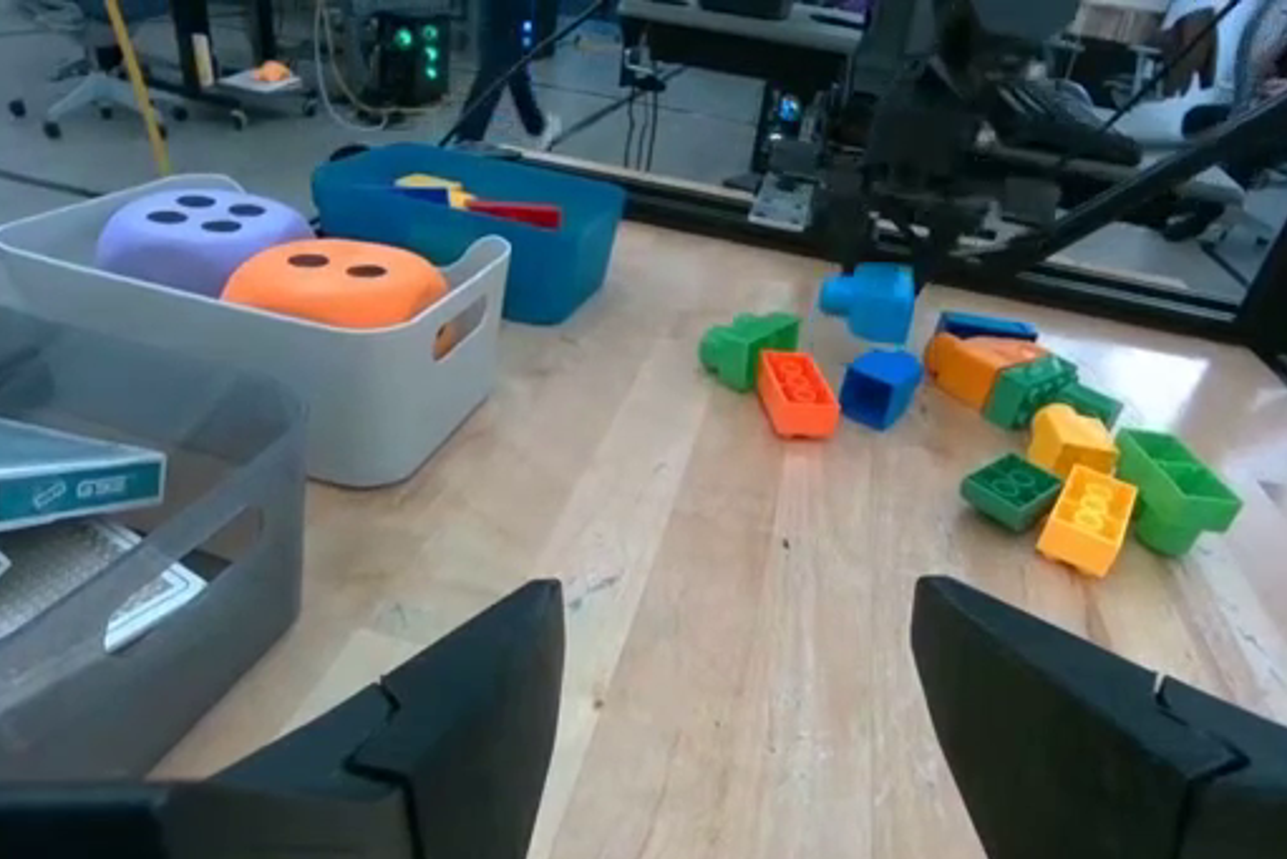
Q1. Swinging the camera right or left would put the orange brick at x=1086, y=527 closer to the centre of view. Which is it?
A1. right

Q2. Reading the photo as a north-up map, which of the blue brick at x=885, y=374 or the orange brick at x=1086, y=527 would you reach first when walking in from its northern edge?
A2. the blue brick

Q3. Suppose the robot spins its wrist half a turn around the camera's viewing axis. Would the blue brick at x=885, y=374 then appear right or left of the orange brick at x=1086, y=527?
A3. right

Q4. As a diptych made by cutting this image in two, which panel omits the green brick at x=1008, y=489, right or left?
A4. left

